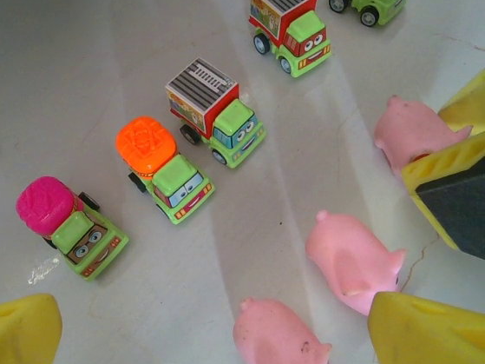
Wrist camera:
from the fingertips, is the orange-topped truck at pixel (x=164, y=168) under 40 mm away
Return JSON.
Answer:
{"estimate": false}
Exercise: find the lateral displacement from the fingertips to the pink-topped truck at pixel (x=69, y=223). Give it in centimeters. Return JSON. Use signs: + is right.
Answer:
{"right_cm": -6.6}
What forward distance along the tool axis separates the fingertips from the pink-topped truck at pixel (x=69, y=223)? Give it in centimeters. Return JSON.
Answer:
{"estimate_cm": 6.5}
